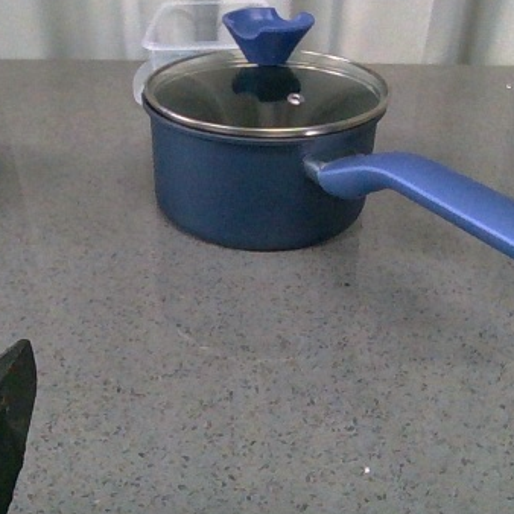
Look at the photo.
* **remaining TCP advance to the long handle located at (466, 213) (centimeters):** 15.2
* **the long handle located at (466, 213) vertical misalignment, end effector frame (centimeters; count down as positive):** +5.8
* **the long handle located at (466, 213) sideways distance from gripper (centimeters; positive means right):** +9.6
